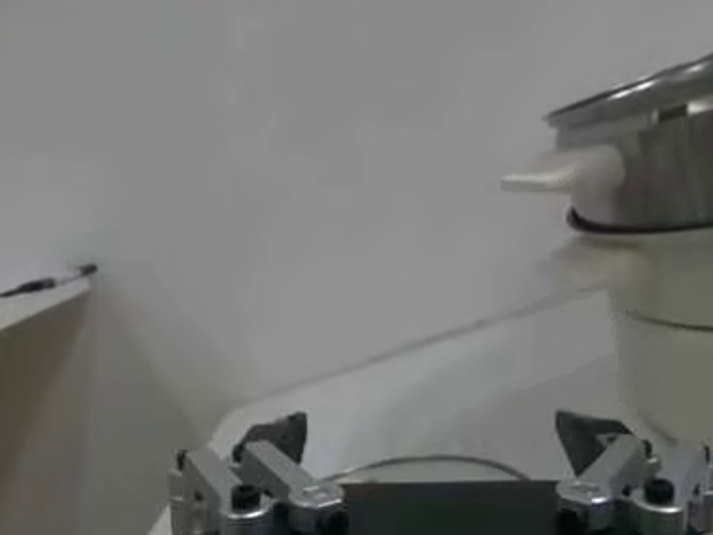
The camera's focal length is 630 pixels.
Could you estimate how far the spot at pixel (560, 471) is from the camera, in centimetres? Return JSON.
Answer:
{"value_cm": 40.1}
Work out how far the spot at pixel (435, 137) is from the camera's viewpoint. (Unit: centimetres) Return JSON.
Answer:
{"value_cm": 70.2}
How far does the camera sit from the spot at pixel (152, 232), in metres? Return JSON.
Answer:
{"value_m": 0.760}
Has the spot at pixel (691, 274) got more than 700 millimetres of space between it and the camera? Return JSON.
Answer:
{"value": false}
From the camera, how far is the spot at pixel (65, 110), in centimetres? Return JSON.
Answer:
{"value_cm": 74.2}
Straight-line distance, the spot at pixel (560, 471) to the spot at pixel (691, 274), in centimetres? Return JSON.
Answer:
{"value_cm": 16.4}
